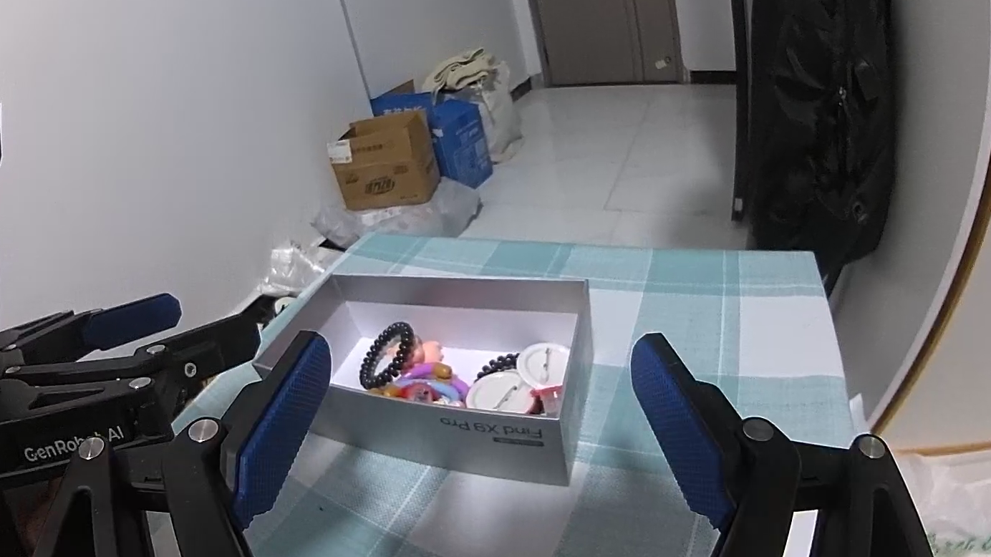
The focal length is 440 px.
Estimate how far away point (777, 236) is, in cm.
43.0
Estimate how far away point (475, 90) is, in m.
1.488
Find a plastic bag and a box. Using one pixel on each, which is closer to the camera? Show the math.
Plastic bag: pixel (453, 207), depth ~ 125.1 cm
Box: pixel (480, 320), depth ~ 27.7 cm
Comparison: 27.7 < 125.1
Closer: box
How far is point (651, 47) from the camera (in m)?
2.175
